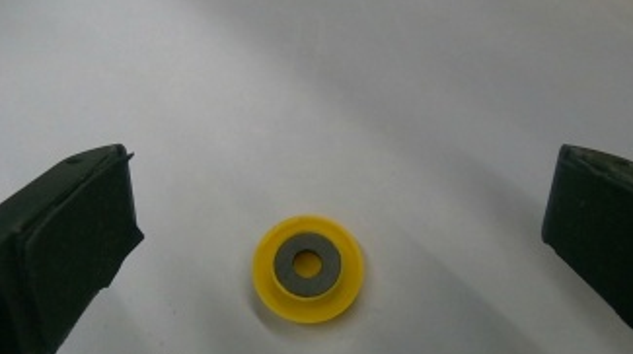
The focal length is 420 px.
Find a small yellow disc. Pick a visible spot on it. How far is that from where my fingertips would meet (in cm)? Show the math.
Where the fingertips would meet: at (336, 180), depth ≈ 11.2 cm
Small yellow disc: at (316, 308), depth ≈ 10.7 cm
Ahead = object depth - fingertip depth = 10.7 - 11.2 = -0.5 cm
Right of the fingertips ≈ -0.5 cm
Down from the fingertips ≈ 3.2 cm
Distance = sqrt(ahead^2 + right^2 + down^2) = sqrt((-0.5)^2 + (-0.5)^2 + 3.2^2) = 3.3 cm
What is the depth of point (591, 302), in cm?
11.0
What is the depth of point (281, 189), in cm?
13.3
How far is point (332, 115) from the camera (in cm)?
15.1
